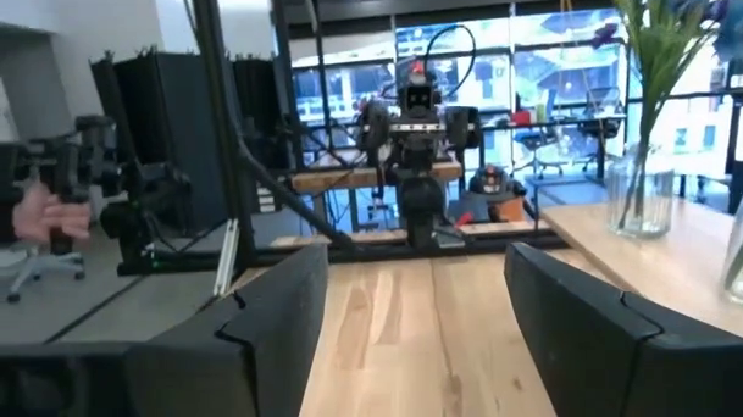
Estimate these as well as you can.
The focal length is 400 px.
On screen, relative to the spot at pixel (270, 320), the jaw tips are higher.
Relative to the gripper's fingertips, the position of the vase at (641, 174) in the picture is higher.
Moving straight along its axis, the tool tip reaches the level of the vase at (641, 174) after 293 millimetres.
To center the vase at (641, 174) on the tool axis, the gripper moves 249 millimetres right and 67 millimetres down.
